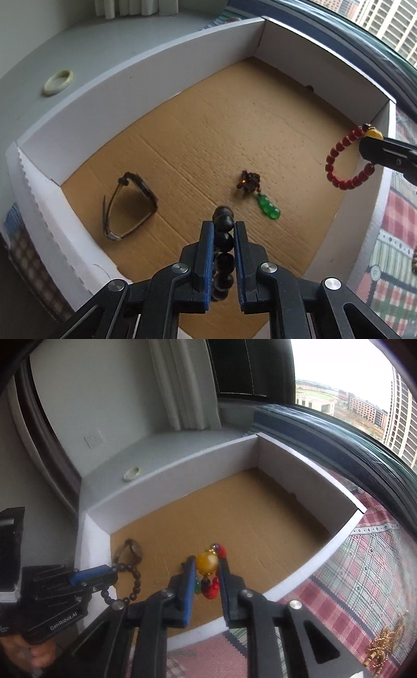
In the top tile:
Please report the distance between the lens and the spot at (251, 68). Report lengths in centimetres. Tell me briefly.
The range from the camera to the spot at (251, 68) is 36.5 centimetres.

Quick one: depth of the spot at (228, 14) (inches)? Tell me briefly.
The distance between the lens and the spot at (228, 14) is 19.3 inches.

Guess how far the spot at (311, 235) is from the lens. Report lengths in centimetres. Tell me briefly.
The range from the camera to the spot at (311, 235) is 21.6 centimetres.

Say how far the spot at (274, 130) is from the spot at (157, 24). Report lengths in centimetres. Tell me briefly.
As the crow flies, the spot at (274, 130) to the spot at (157, 24) is 47.5 centimetres.

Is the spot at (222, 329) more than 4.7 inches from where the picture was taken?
Yes.

